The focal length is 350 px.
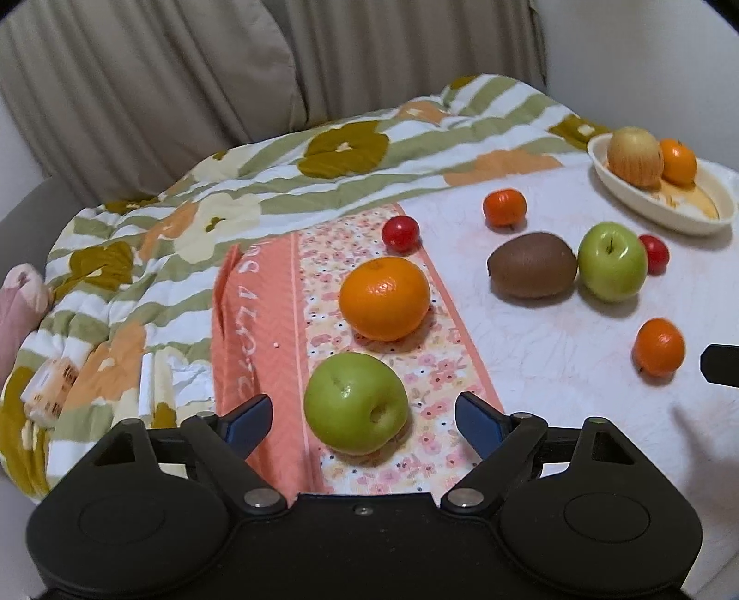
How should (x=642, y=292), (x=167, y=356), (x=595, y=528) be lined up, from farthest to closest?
1. (x=167, y=356)
2. (x=642, y=292)
3. (x=595, y=528)

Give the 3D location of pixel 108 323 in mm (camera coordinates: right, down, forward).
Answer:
(-612, 6, 666)

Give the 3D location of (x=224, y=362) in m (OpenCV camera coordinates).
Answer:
(-0.085, 0.025, 0.199)

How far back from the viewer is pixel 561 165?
615 mm

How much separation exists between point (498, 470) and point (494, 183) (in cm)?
33.5

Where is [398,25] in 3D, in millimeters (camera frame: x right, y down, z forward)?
(132, -1085, 913)

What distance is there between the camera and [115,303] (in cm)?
69.3

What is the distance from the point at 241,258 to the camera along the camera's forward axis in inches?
12.84

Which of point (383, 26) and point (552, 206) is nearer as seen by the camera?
point (552, 206)

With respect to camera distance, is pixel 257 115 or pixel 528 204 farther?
pixel 257 115

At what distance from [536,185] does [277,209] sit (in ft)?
1.921

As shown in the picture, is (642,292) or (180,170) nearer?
(642,292)

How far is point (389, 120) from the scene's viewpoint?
83.1 cm

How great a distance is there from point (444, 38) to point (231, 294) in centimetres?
133.9

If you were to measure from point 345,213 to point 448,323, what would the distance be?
0.514 m

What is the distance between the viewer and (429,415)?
187mm

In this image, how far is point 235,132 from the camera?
3.482ft

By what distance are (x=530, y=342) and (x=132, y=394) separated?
0.589 metres

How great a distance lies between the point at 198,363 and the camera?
519 millimetres

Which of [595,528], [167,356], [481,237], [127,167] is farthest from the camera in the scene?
[127,167]

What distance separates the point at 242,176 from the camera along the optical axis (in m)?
1.038

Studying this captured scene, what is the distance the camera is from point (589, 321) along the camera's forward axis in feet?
0.645

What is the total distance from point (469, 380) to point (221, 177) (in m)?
1.151
